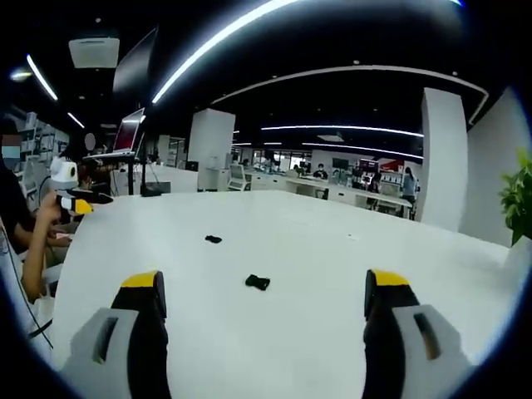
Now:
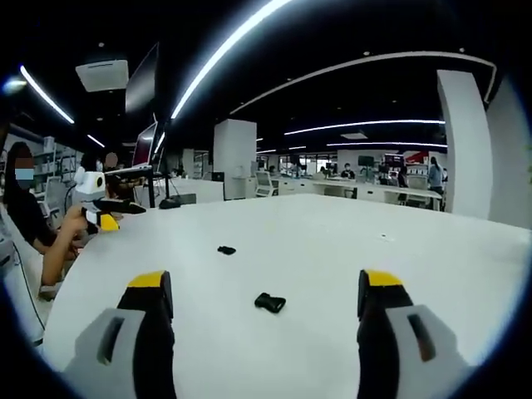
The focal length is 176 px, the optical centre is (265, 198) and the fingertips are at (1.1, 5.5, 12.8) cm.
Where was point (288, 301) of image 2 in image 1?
[271, 285]
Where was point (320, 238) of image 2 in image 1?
[294, 234]
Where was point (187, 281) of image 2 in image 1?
[176, 268]
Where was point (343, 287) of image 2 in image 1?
[323, 280]
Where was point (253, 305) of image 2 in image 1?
[242, 287]
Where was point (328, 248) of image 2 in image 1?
[302, 243]
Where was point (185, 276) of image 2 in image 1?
[174, 263]
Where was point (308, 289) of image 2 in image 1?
[287, 276]
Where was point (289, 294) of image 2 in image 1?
[271, 279]
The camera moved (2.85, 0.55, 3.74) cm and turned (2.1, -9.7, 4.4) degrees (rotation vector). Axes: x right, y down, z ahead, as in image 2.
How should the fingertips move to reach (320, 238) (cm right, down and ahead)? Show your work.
Match in image 1: (294, 234)
Lens distortion: small
Without the rotation = (294, 234) rotated by (-2.1, 9.7, -4.4) degrees = (329, 239)
Shift in x = 329 - 320 = 9 px, too small to triangulate
Estimated depth: about 35.8 cm
Right of the camera: about 11.8 cm
Down from the camera: about 8.7 cm
From the fingertips = (right, down, depth) - fingertips = (11.8, 8.7, 35.8) - (1.1, 5.5, 12.8) = (10.7, 3.2, 23.0) cm
Between the fingers? no
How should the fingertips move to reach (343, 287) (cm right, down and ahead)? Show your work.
Match in image 1: (323, 280)
Lens distortion: too large to triangulate
Estimated depth: about 18.6 cm
Right of the camera: about 9.9 cm
Down from the camera: about 11.2 cm
From the fingertips = (right, down, depth) - fingertips = (9.9, 11.2, 18.6) - (1.1, 5.5, 12.8) = (8.8, 5.7, 5.8) cm
Between the fingers? no
